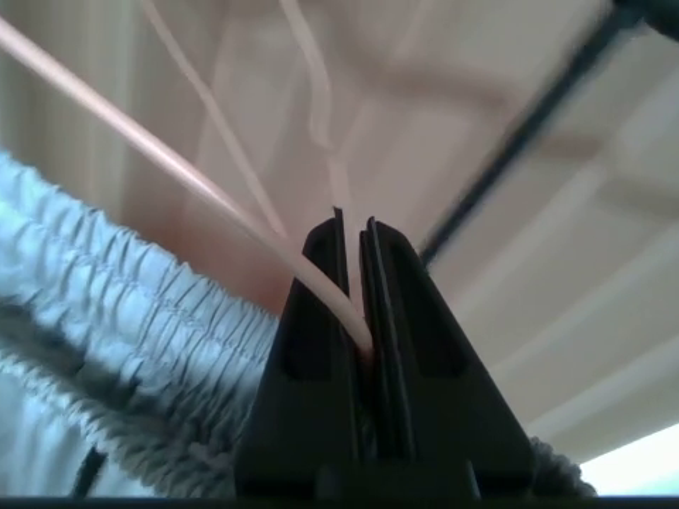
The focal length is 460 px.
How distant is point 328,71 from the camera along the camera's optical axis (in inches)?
22.49

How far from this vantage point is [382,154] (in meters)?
0.650

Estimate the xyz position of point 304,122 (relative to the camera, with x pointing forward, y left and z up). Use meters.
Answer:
(0.626, 0.047, 0.180)

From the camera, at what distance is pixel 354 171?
67.3cm

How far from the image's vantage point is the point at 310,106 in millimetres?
609

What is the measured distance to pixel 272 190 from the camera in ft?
2.364

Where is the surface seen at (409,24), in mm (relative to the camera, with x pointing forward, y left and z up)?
(520, -79, 260)

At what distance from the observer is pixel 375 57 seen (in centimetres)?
55.4

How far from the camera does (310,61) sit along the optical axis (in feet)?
1.850

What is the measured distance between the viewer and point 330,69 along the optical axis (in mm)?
571

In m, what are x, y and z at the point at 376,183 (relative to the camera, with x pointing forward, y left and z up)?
(0.685, -0.056, 0.106)

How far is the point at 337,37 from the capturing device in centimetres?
54.3
